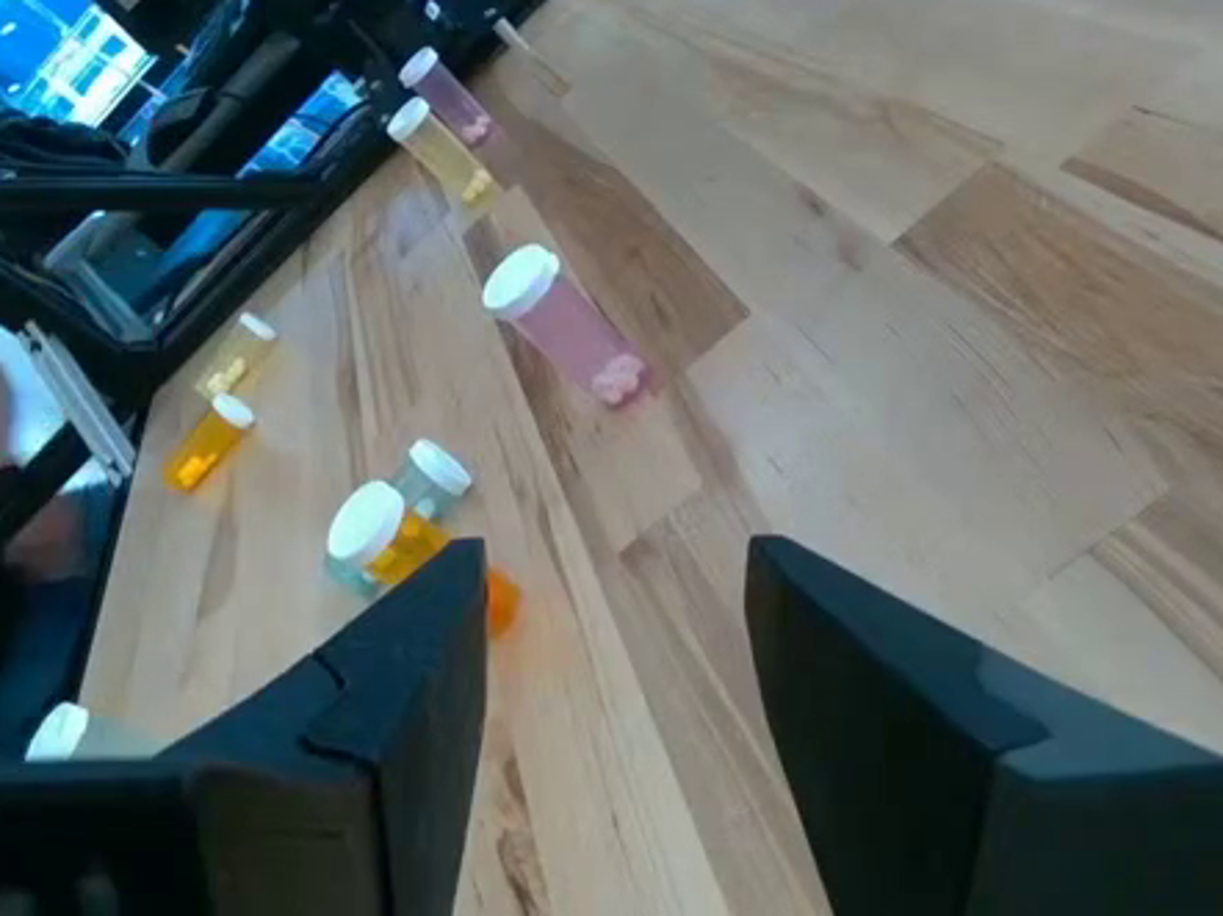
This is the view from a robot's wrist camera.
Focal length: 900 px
Tell me how wide the pink bottle at (532, 294) is. Answer in centimetres. 2.3
How far is the pink bottle at (532, 294) from me, looking through this camera, in centimetres? 28.4
